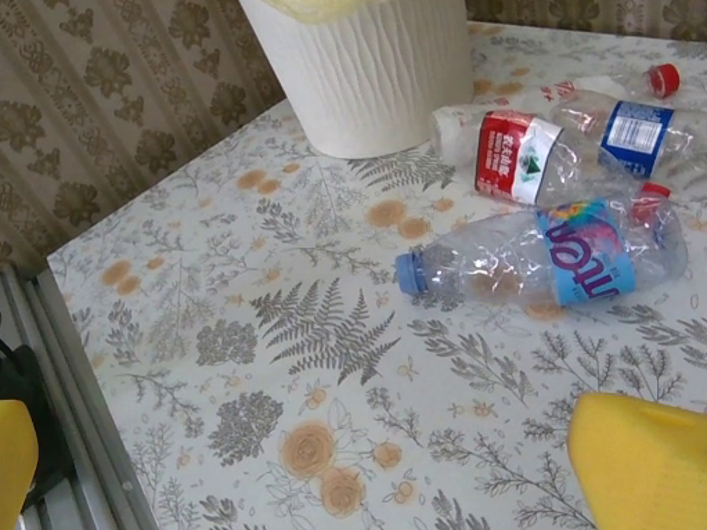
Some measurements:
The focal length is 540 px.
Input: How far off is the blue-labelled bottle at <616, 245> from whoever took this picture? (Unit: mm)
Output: The depth is 358 mm.
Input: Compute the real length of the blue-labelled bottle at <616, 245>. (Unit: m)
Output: It comes to about 0.196 m.
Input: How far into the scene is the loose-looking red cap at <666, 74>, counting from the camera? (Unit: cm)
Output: 51.3 cm or so.
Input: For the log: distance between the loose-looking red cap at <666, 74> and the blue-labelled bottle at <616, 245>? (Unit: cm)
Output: Looks like 26.3 cm.
